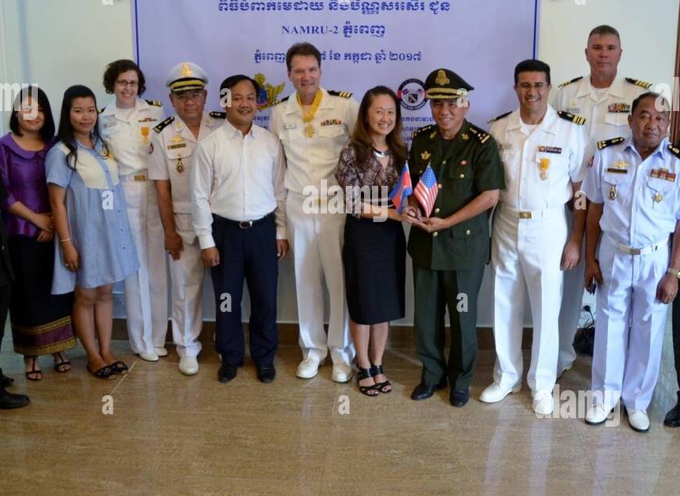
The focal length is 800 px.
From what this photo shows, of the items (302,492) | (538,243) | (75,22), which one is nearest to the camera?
(302,492)

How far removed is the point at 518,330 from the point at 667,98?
139 centimetres

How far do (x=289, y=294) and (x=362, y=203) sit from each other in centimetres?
125

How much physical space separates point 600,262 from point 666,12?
5.60 feet

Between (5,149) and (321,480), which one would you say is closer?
(321,480)

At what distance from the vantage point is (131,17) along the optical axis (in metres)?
4.87

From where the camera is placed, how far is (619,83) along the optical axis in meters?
4.29

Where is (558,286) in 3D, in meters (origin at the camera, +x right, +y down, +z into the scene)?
(1.13, 0.20, 4.12)

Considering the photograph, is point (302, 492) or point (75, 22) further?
point (75, 22)

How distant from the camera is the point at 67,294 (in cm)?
450

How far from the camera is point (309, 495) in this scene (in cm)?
332

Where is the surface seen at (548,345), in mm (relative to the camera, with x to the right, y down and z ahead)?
(1092, 509, 4180)

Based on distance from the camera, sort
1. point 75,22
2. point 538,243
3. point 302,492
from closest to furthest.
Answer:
point 302,492 → point 538,243 → point 75,22

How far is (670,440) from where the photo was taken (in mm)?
3820

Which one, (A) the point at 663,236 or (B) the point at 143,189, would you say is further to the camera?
(B) the point at 143,189

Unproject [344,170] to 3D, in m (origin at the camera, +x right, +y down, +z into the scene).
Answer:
(0.02, -0.40, 4.10)

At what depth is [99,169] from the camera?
4.27 meters

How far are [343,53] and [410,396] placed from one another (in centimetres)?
205

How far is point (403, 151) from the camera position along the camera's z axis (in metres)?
4.12

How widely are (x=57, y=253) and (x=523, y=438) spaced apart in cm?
256

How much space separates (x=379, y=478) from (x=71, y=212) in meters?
2.14

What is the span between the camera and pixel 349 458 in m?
3.64

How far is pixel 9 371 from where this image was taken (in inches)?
184
